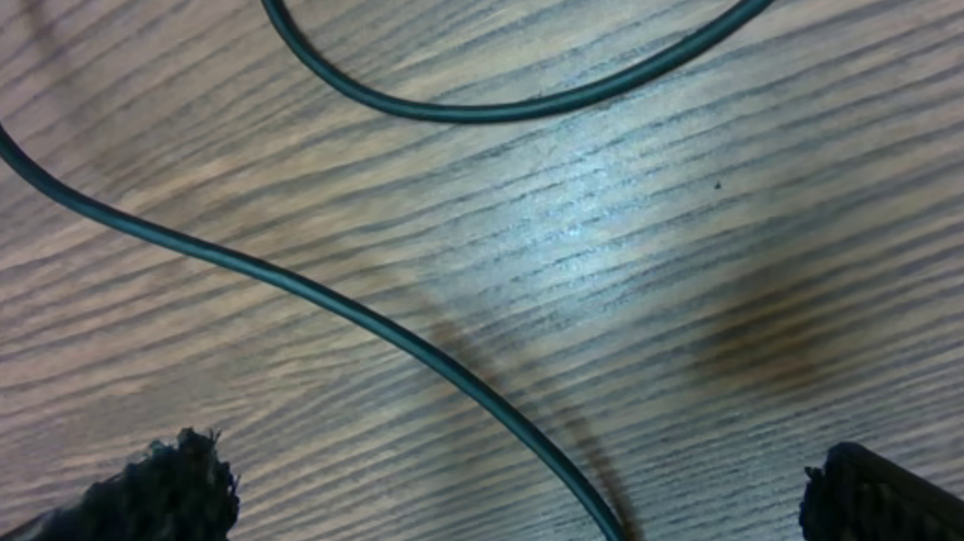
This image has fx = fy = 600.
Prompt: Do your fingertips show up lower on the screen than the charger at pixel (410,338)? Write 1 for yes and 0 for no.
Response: 1

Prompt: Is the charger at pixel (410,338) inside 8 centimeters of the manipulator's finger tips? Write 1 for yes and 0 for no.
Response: 1

